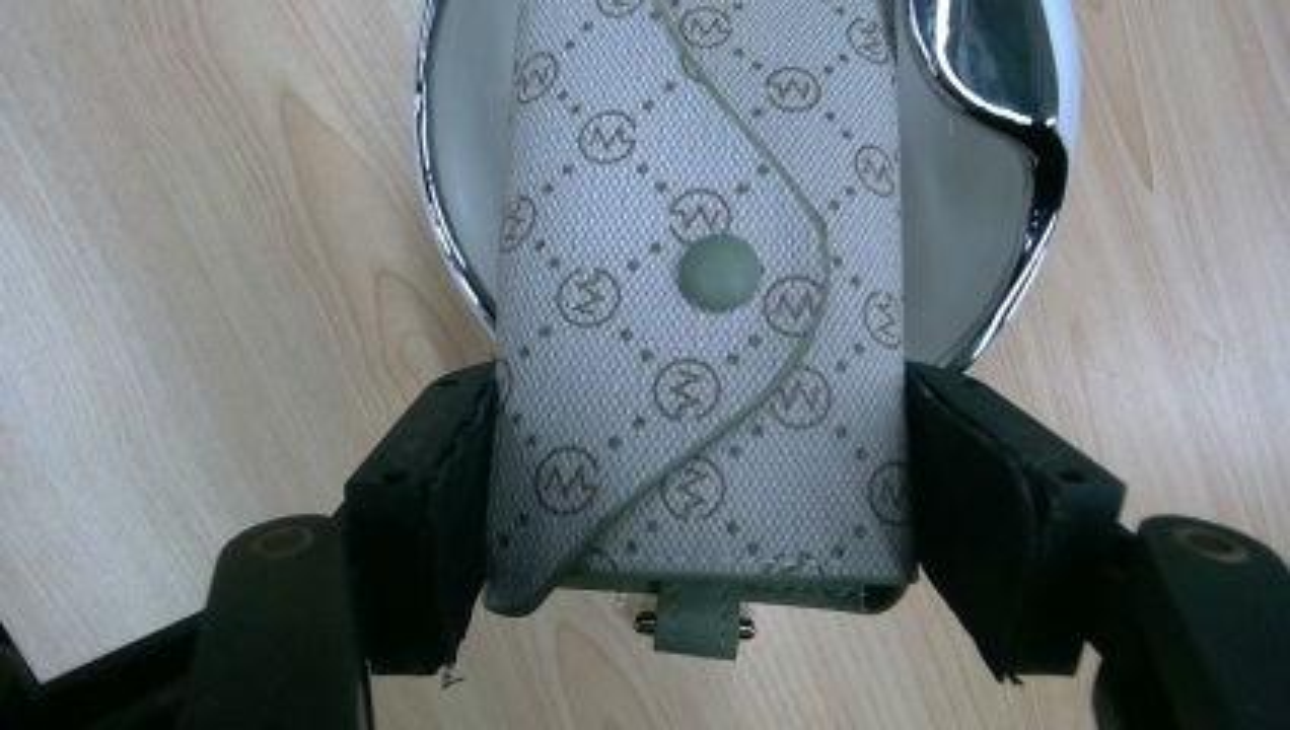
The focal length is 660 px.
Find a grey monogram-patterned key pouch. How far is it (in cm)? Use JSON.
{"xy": [692, 302], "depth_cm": 8.3}
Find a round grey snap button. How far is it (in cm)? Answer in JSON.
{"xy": [719, 272], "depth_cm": 8.3}
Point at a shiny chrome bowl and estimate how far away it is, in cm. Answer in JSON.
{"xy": [1051, 168], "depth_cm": 11.2}
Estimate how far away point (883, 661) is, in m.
0.245
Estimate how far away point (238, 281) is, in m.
0.188
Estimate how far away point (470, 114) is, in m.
0.136
